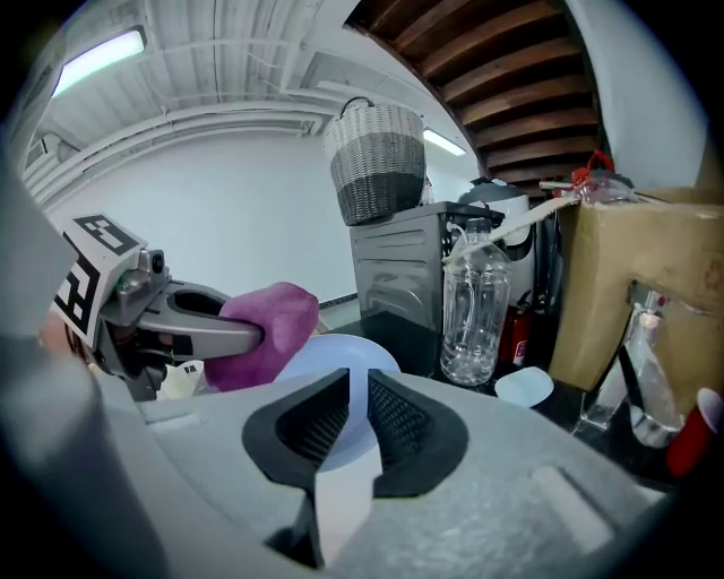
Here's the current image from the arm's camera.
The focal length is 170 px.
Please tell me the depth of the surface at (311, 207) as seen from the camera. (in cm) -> 192.2cm
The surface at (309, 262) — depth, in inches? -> 79.0in
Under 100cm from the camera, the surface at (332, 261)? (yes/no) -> No
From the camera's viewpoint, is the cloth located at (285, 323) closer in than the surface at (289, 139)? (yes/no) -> Yes
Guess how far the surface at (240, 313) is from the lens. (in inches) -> 5.2in
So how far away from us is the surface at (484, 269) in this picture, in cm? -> 16.4cm
